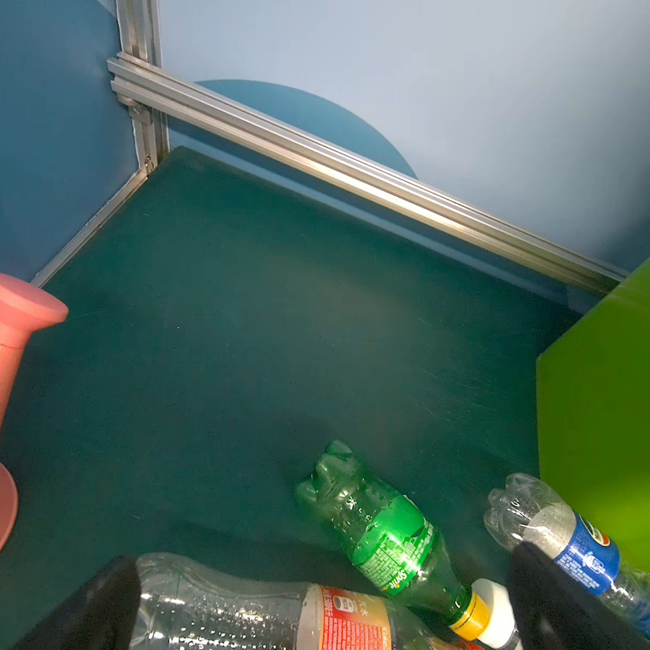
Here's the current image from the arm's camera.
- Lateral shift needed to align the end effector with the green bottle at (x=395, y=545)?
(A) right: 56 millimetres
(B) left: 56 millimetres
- A
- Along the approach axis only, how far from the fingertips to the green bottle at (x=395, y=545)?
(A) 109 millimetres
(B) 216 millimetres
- A
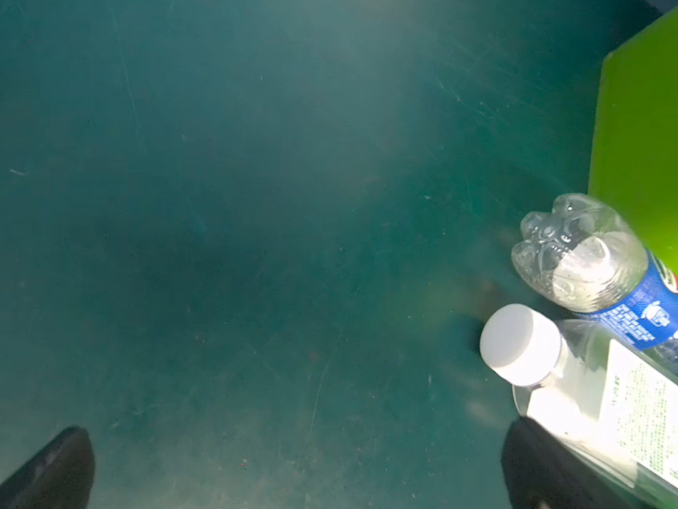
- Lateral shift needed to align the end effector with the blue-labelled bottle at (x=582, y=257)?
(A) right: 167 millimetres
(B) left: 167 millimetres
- A
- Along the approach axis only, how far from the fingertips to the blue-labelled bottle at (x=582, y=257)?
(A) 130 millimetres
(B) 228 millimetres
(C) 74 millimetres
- A
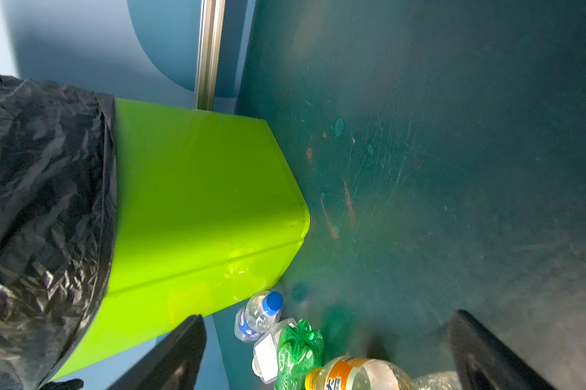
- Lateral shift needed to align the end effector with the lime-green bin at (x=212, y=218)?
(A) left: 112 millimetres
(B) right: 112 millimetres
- A
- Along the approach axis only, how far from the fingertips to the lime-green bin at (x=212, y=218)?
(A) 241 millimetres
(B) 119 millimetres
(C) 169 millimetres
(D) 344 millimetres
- C
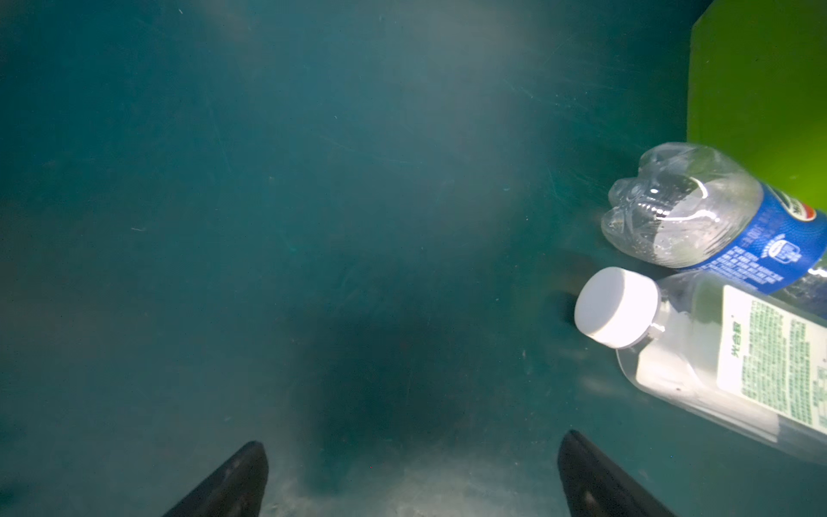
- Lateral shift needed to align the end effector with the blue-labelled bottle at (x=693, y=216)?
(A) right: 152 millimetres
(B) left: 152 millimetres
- A
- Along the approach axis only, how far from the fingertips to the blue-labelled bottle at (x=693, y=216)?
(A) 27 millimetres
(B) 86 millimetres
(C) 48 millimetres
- B
